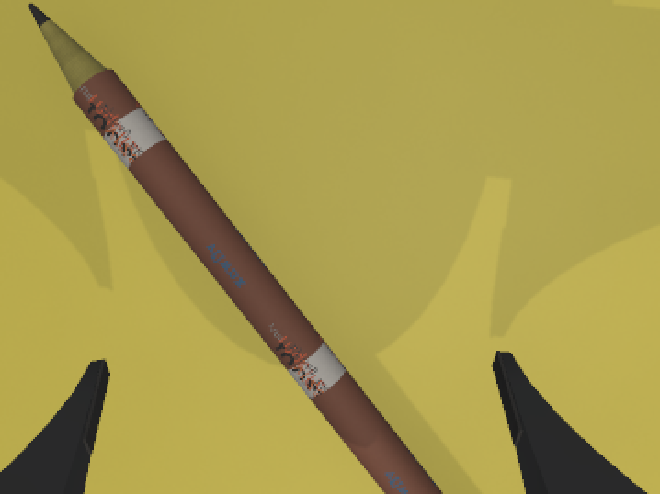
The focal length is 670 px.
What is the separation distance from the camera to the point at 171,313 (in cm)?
14.1

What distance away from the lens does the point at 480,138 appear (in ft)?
0.438

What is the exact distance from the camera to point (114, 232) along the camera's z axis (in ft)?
0.454

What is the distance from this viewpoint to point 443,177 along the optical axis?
13.5 centimetres

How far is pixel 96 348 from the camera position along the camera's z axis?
0.467 ft

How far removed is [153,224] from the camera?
138mm

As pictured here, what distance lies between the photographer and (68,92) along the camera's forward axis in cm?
13.5

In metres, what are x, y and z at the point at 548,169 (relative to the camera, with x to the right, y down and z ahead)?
(0.042, -0.015, 0.134)

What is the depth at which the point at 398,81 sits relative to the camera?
0.434ft

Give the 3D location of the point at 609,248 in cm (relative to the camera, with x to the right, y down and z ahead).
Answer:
(5.5, 0.1, 13.6)

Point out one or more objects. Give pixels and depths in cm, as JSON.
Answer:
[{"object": "pen", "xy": [273, 313], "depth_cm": 13.0}]
